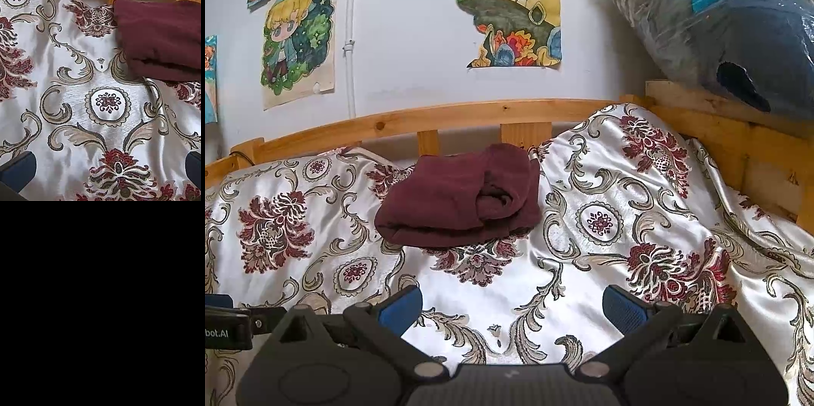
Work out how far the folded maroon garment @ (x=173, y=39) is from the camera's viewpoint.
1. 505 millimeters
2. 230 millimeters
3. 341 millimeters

3.

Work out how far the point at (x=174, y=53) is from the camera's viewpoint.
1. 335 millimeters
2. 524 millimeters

1.

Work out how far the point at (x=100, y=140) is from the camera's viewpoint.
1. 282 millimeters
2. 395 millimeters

1.

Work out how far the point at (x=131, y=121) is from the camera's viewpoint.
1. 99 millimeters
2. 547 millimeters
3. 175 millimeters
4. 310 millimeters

4.

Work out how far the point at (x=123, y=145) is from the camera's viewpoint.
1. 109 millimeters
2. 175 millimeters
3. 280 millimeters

3.

